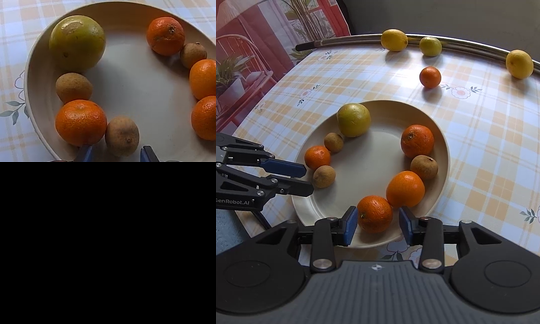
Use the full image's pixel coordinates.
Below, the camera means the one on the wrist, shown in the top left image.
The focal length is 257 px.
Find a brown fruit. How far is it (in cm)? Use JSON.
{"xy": [122, 136], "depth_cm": 17.4}
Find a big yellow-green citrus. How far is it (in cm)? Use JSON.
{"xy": [77, 43], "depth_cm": 19.4}
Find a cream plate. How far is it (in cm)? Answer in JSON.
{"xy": [147, 96], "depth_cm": 22.9}
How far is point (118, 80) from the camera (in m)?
0.230
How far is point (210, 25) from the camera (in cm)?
31.7
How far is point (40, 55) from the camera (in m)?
0.200
